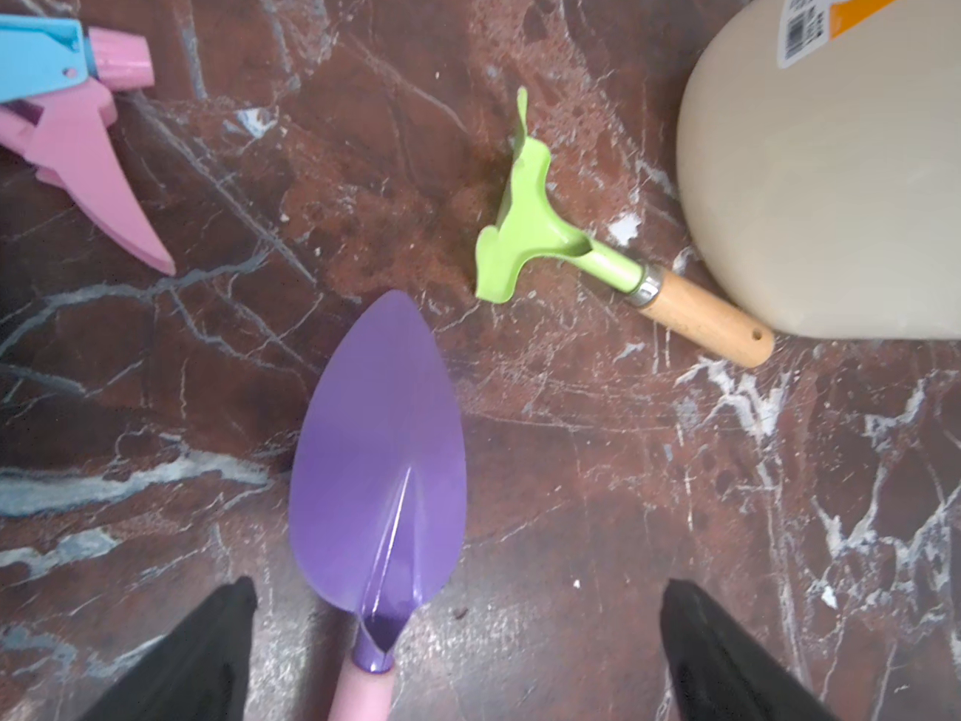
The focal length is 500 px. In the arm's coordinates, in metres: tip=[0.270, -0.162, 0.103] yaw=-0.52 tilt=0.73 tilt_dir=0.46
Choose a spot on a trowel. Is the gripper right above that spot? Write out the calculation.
Trowel: at (376, 455)
Going straight down, the gripper lands at: (360, 525)
Error right in the picture ≈ 0.005 m
Error up in the picture ≈ 0.019 m
Picture right, in the arm's axes = (cos(yaw), sin(yaw)) = (cos(-0.52), sin(-0.52)) = (0.868, -0.497)
Picture up, in the arm's axes = (-sin(yaw), cos(yaw)) = (0.497, 0.868)
Move = error right × picture right + error up × picture up = 0.005 × (0.868, -0.497) + 0.019 × (0.497, 0.868) = (0.014, 0.014) m
Target = tip + move = (0.270, -0.162) + (0.014, 0.014) = (0.284, -0.148) m
Length of the move = √(0.014² + 0.014²) = 0.01980 m
Lined up (within 0.02 m)? 0.01980 < 0.02, so yes
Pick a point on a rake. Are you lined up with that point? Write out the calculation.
Rake: at (524, 237)
Going straight down, the gripper lands at: (360, 525)
Error right in the picture ≈ 0.072 m
Error up in the picture ≈ 0.099 m
Picture right, in the arm's axes = (cos(yaw), sin(yaw)) = (cos(-0.52), sin(-0.52)) = (0.868, -0.497)
Picture up, in the arm's axes = (-sin(yaw), cos(yaw)) = (0.497, 0.868)
Move = error right × picture right + error up × picture up = 0.072 × (0.868, -0.497) + 0.099 × (0.497, 0.868) = (0.112, 0.050) m
Target = tip + move = (0.270, -0.162) + (0.112, 0.050) = (0.382, -0.112) m
Length of the move = √(0.112² + 0.050²) = 0.123 m
Lined up (within 0.02 m)? 0.123 ≥ 0.02, so no
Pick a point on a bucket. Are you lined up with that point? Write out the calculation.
Bucket: at (899, 192)
Going straight down, the gripper lands at: (360, 525)
Error right in the picture ≈ 0.166 m
Error up in the picture ≈ 0.102 m
Picture right, in the arm's axes = (cos(yaw), sin(yaw)) = (cos(-0.52), sin(-0.52)) = (0.868, -0.497)
Picture up, in the arm's axes = (-sin(yaw), cos(yaw)) = (0.497, 0.868)
Move = error right × picture right + error up × picture up = 0.166 × (0.868, -0.497) + 0.102 × (0.497, 0.868) = (0.195, 0.006) m
Target = tip + move = (0.270, -0.162) + (0.195, 0.006) = (0.465, -0.156) m
Length of the move = √(0.195² + 0.006²) = 0.195 m
Lined up (within 0.02 m)? 0.195 ≥ 0.02, so no
